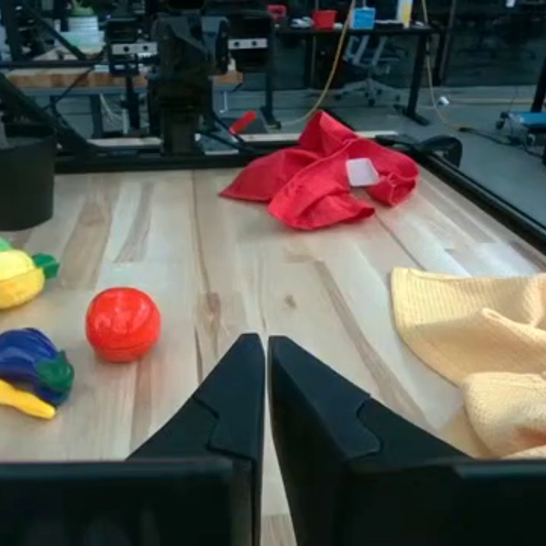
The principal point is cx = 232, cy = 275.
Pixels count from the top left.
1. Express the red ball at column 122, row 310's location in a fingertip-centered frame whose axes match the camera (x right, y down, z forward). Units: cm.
[-8.5, 0.9, 24.3]
